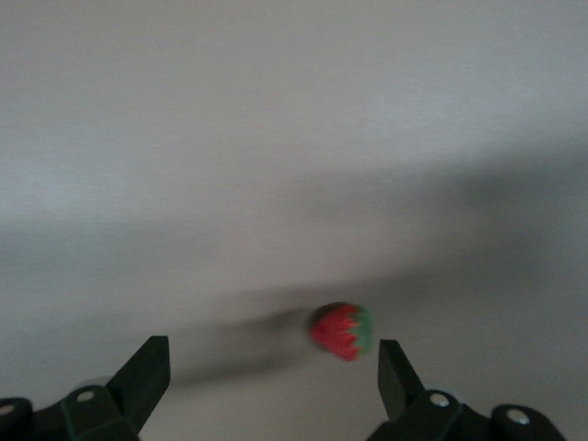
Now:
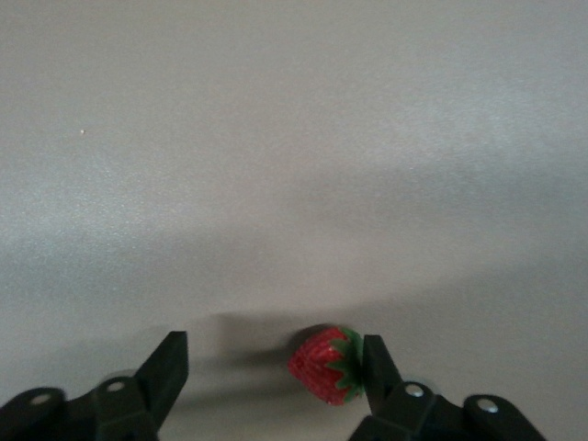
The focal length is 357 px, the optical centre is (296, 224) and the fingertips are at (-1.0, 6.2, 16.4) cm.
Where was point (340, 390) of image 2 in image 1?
[355, 348]
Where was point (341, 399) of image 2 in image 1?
[354, 355]
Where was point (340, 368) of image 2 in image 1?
[354, 332]
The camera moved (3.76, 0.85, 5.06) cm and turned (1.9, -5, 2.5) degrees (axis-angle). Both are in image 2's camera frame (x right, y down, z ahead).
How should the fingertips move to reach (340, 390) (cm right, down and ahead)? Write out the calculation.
In image 1: (355, 348)
Lens distortion: small
Corrected for the turn = (355, 348) rotated by (-1.9, 5, -2.5) degrees = (394, 361)
Disparity in x = 394 − 340 = 54 px
Pixels from centre = 394 − 296 = 98 px
Depth = (focal length × move right − pixels from centre × move ahead) / disparity = (357 × 3.76 − 98 × 5.06) / 54 = (1342.32 − 495.88) / 54 = 846.44 / 54 = 15.7 cm
Right of the camera = (x − centre x) × depth / focal length = (340 − 296) × 15.7 / 357 = 1.9 cm
Down from the camera = (y − centre y) × depth / focal length = (390 − 224) × 15.7 / 357 = 7.3 cm
Offset = (right, down, depth) − fingertips = (1.9, 7.3, 15.7) − (-1.0, 6.2, 16.4) = (2.9, 1.1, -0.7) cm
Would closing now pinch that exact spot? maybe
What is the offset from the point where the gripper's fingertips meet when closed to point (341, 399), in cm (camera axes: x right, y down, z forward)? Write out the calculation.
In image 1: (354, 355)
Lens distortion: small
Corrected for the turn = (354, 355) rotated by (-1.9, 5, -2.5) degrees = (394, 368)
Disparity in x = 394 − 341 = 53 px
Pixels from centre = 394 − 296 = 98 px
Depth = (focal length × move right − pixels from centre × move ahead) / disparity = (357 × 3.76 − 98 × 5.06) / 53 = (1342.32 − 495.88) / 53 = 846.44 / 53 = 16.0 cm
Right of the camera = (x − centre x) × depth / focal length = (341 − 296) × 16.0 / 357 = 2.0 cm
Down from the camera = (y − centre y) × depth / focal length = (399 − 224) × 16.0 / 357 = 7.8 cm
Offset = (right, down, depth) − fingertips = (2.0, 7.8, 16.0) − (-1.0, 6.2, 16.4) = (3.0, 1.6, -0.4) cm
Would closing now pinch that exact spot? maybe
